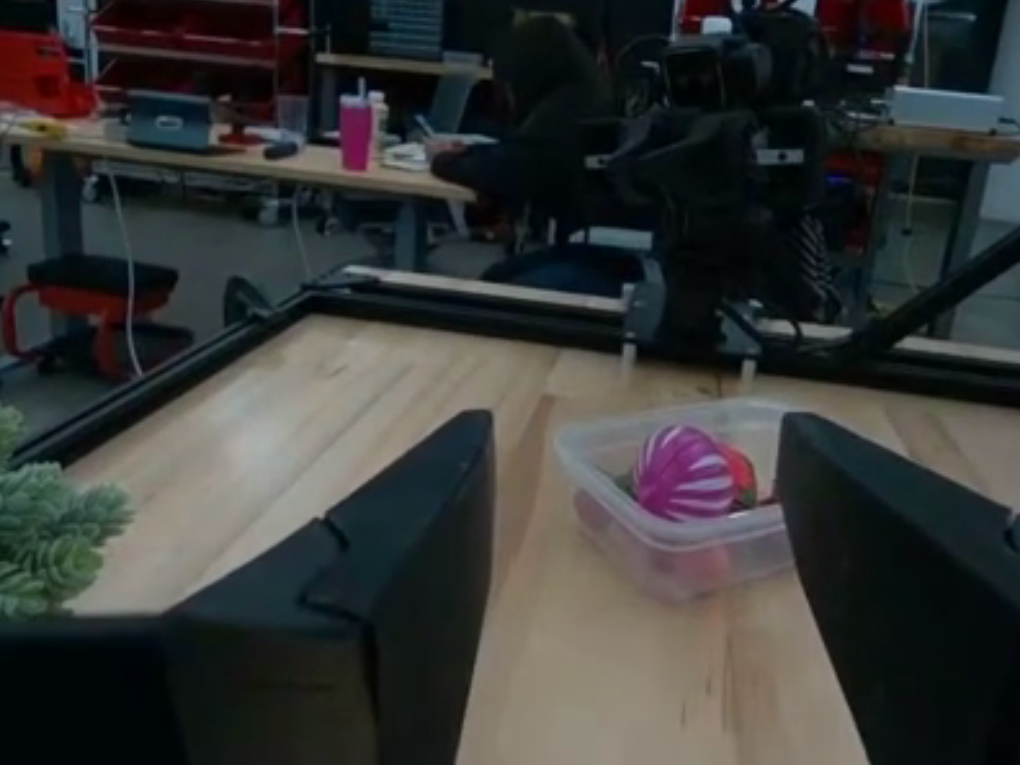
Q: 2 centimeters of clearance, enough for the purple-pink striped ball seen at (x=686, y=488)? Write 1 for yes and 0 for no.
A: 0
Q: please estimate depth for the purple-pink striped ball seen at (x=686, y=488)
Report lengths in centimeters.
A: 40.4
